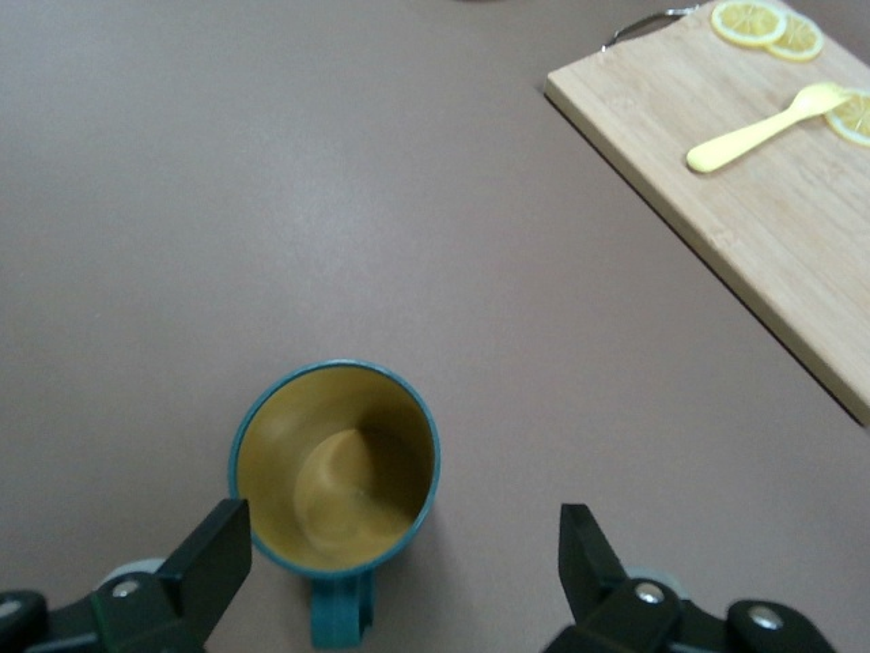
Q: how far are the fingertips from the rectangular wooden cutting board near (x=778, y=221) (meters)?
approx 0.341m
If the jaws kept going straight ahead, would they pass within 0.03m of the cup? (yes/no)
No.
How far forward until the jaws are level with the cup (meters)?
That'd be 0.133m.
